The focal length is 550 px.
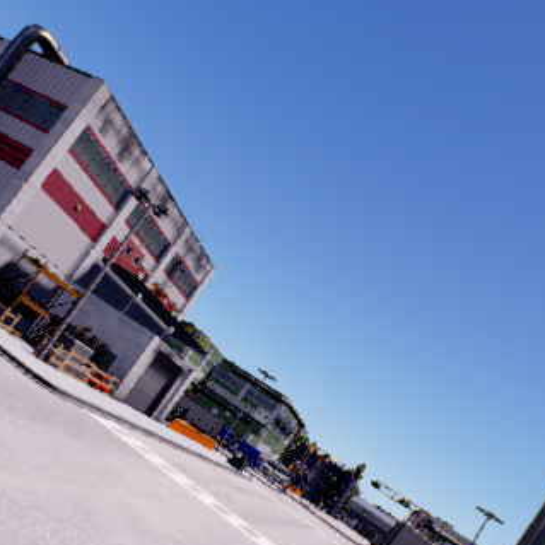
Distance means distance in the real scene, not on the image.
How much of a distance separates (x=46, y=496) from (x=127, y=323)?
2707 cm

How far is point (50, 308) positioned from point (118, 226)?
7.67 metres

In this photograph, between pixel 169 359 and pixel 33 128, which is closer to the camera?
pixel 33 128

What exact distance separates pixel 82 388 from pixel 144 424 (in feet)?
17.5

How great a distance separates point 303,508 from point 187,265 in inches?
1706

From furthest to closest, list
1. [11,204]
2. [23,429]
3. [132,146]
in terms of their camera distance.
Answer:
[132,146] > [11,204] > [23,429]

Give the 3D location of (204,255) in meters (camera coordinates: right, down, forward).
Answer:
(-6.65, -1.32, 51.77)

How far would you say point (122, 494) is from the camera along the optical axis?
12.0 m

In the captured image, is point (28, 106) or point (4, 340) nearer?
point (4, 340)

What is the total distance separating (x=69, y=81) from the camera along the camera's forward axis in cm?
3357

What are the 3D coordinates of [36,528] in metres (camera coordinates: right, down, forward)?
(-3.28, 3.56, 6.86)

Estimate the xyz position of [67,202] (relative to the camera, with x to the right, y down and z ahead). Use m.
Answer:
(-13.02, -4.25, 34.16)

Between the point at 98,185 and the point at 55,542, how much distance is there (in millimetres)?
31717

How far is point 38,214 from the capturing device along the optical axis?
32.5 m

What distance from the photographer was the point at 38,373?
20444 millimetres

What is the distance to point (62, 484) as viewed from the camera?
9617 mm

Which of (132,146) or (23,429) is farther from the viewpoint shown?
(132,146)

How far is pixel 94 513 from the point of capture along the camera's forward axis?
364 inches

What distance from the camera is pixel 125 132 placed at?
119 ft

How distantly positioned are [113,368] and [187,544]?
23494 mm

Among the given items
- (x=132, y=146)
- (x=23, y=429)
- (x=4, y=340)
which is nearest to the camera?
(x=23, y=429)

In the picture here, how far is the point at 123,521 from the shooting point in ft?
32.6

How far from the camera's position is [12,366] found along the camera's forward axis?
19.9 meters
